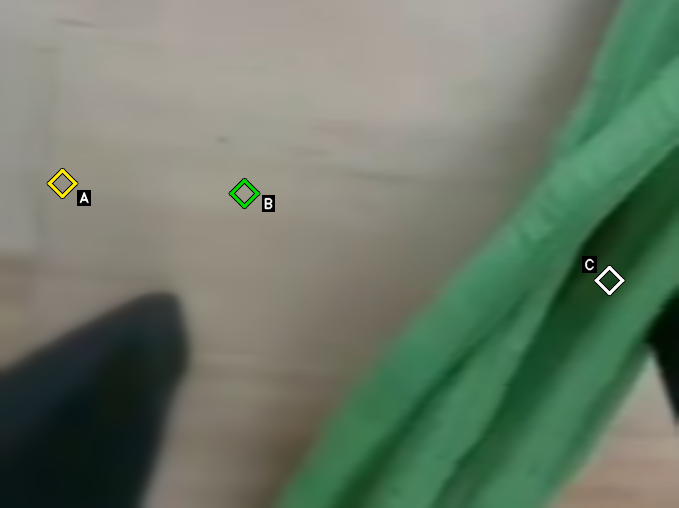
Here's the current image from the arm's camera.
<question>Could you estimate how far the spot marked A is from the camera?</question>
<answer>roughly 0.098 m</answer>
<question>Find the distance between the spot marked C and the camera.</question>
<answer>roughly 0.112 m</answer>
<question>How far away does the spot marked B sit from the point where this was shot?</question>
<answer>roughly 0.102 m</answer>
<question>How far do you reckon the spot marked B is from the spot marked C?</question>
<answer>roughly 0.053 m</answer>
